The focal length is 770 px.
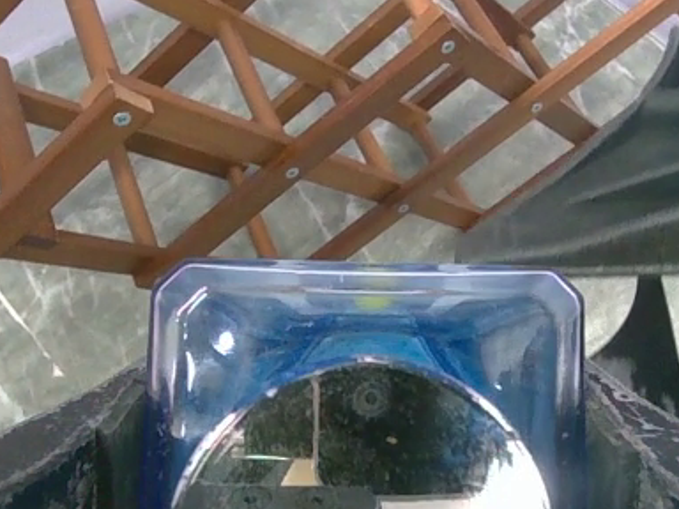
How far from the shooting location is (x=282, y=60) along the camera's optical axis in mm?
501

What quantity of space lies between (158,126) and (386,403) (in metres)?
0.284

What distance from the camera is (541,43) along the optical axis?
27.50 inches

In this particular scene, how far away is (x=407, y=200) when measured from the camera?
485mm

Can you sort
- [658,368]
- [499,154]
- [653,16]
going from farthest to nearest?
[499,154], [653,16], [658,368]

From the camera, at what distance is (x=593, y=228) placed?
0.206 metres

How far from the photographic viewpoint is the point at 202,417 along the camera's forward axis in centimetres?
11.3

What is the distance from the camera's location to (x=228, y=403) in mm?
113

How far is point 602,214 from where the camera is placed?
21.0 cm

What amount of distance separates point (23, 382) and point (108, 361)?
0.169 feet

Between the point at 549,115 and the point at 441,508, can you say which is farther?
the point at 549,115

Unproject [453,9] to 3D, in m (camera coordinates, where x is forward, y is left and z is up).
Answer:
(0.504, -0.077, 0.163)

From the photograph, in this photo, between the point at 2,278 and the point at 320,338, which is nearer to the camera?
the point at 320,338

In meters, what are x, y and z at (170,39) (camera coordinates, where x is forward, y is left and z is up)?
(0.469, 0.100, 0.129)

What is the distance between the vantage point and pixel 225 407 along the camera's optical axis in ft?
0.370

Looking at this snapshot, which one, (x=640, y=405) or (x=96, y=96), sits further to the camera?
(x=96, y=96)

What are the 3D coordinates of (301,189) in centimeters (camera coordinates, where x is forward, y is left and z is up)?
(59.2, 2.7, 4.9)

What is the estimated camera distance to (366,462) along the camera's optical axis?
97mm

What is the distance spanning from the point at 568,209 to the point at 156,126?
0.210m

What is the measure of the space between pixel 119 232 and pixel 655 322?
389 mm

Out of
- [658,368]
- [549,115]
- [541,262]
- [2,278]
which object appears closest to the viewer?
[541,262]

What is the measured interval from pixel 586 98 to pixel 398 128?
181 mm

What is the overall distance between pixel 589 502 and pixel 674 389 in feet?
0.622
